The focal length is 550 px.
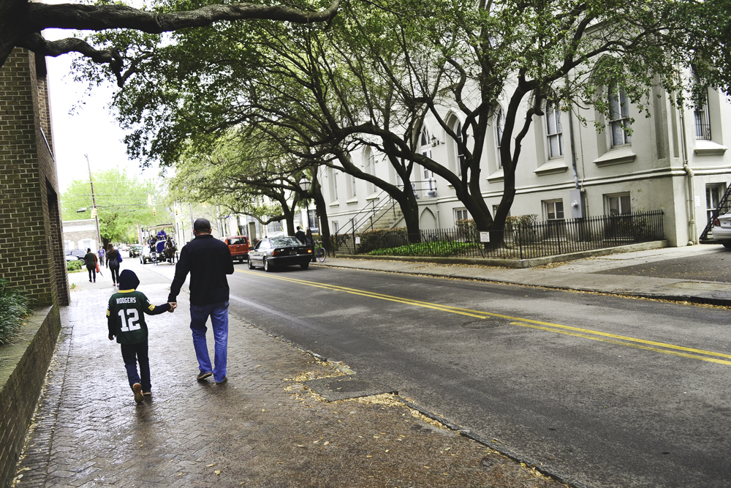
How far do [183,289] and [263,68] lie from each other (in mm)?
8294

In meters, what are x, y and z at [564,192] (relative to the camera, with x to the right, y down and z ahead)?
(8.61, -2.21, 23.89)

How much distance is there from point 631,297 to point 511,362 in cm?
557

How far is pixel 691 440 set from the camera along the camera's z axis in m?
4.23

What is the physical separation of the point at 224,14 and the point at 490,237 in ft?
44.1

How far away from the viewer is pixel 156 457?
4.58 meters

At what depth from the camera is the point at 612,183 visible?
849 inches

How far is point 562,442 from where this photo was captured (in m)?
4.38

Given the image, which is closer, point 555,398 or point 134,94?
point 555,398

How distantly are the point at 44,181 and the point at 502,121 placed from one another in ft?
72.6

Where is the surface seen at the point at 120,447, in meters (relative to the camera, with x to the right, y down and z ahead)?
(-2.16, 1.79, 4.88)

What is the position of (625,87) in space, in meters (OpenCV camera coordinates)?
(6.91, -4.16, 14.70)

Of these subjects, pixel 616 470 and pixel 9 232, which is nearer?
pixel 616 470

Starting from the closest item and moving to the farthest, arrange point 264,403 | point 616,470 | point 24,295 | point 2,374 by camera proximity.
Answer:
point 616,470 → point 2,374 → point 264,403 → point 24,295

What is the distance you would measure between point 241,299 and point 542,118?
55.0ft

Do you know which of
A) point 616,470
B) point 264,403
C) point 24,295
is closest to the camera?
point 616,470

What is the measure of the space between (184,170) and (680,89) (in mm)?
28993

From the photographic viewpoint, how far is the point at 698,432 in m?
4.37

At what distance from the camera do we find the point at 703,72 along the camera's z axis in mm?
15297

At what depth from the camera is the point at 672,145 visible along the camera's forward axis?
19328mm

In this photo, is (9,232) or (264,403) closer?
(264,403)

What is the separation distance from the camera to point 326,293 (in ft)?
49.6

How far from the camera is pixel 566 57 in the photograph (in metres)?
15.2
